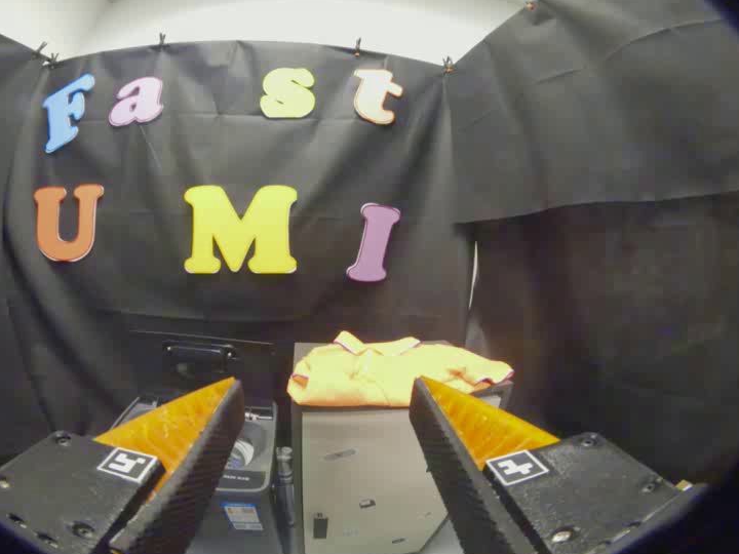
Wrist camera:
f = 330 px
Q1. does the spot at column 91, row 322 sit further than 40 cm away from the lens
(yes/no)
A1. Yes

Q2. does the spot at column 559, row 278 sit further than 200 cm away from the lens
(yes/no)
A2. No

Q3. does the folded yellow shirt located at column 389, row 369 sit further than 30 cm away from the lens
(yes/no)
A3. Yes

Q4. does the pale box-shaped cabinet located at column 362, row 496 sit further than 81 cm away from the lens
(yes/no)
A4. No

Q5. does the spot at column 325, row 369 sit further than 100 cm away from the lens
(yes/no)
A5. No

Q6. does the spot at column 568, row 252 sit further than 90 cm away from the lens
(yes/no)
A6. No

